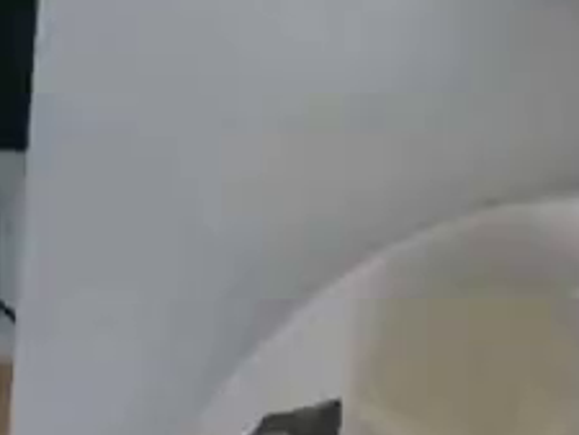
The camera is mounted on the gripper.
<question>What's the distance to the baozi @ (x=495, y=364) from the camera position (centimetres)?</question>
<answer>Around 25.6 cm.</answer>
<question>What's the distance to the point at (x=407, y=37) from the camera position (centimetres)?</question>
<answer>Around 29.1 cm.</answer>
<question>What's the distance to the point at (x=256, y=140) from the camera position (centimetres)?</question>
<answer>Around 30.3 cm.</answer>
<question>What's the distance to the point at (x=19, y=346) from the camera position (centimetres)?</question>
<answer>Around 32.2 cm.</answer>
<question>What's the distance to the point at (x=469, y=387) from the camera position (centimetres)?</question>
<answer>Around 25.7 cm.</answer>
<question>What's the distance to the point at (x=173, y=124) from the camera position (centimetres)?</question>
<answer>Around 31.3 cm.</answer>
